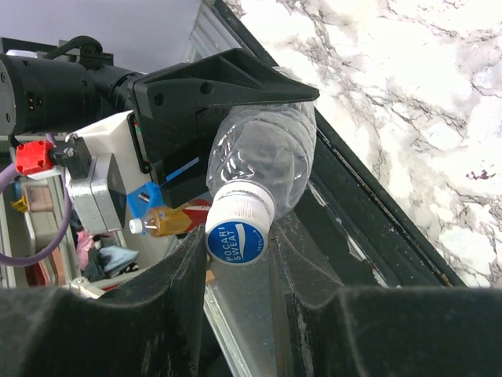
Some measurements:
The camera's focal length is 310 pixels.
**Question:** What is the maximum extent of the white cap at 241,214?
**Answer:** Roughly 1.5 in.

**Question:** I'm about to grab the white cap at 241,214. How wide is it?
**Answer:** I'd estimate 1.1 in.

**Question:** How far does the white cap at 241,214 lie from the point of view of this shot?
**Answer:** Maybe 5.0 in.

